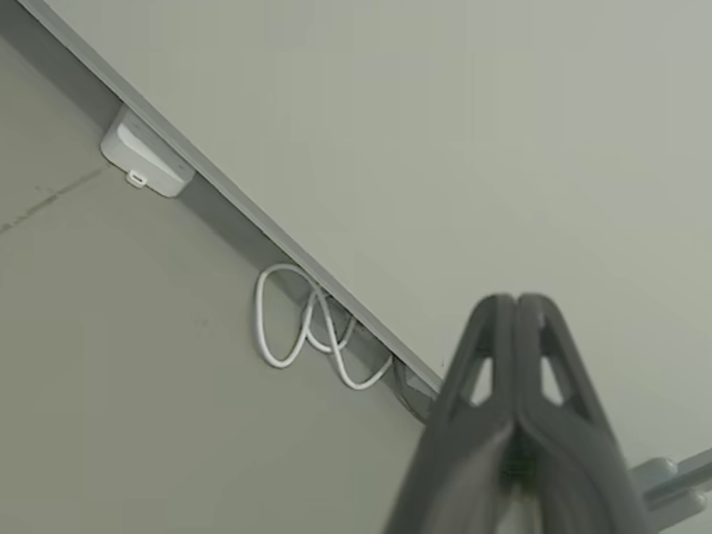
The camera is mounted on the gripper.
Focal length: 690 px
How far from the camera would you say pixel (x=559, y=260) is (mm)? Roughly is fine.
Relative to the camera, pixel (x=559, y=260) sits at a depth of 742 mm.
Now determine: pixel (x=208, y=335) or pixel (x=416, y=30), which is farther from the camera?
Comparing pixel (x=208, y=335) with pixel (x=416, y=30), the object at greater depth is pixel (x=208, y=335).
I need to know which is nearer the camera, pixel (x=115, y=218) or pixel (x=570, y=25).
Of pixel (x=115, y=218) and pixel (x=570, y=25), the shallower in depth is pixel (x=570, y=25).
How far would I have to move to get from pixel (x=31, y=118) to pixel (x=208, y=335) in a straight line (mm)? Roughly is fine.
The Euclidean distance from pixel (x=31, y=118) to pixel (x=208, y=335) measures 275 mm.
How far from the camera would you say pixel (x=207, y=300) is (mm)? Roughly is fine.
The camera is separated from pixel (x=207, y=300) by 804 mm.
